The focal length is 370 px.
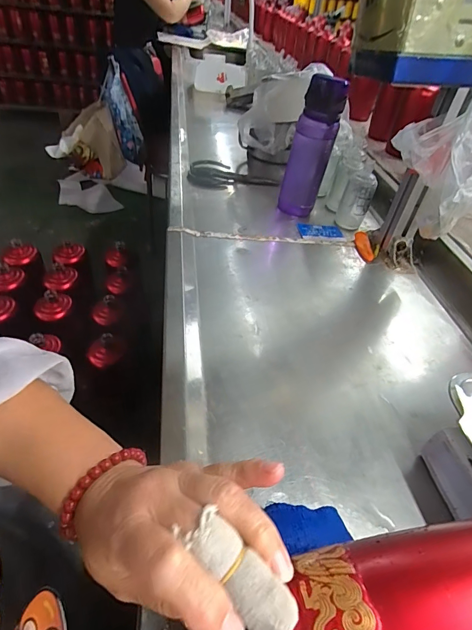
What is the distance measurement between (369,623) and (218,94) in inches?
57.36

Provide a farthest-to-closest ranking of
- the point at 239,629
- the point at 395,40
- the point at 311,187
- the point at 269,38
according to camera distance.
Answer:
the point at 269,38, the point at 311,187, the point at 395,40, the point at 239,629

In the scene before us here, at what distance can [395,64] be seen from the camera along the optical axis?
0.429m

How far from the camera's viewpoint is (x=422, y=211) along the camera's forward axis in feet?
2.014

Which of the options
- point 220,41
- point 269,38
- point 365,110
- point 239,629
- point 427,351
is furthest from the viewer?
point 269,38

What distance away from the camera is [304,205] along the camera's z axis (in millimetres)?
704

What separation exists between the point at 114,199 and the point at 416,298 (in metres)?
1.920

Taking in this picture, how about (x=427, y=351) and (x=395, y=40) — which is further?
(x=427, y=351)

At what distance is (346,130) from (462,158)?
1.424ft

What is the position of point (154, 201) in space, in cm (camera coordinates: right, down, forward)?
(-43.9, -61.4, 202.0)

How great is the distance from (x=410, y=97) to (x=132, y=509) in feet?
3.579

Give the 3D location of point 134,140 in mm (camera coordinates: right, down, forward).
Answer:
(-364, -629, 1347)

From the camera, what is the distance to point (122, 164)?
1424mm

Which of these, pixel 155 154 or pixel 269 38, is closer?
pixel 155 154

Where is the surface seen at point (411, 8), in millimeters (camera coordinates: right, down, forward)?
(185, -323, 395)

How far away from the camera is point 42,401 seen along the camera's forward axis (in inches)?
10.90

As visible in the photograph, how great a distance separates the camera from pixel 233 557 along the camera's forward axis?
0.556 ft

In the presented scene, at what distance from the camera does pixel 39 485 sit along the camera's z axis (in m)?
0.247

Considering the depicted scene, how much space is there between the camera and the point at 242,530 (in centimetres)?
18.2

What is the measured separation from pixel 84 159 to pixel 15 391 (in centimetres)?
130.3

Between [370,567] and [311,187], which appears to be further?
[311,187]

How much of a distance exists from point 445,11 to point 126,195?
1942 millimetres

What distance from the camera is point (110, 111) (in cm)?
125.3
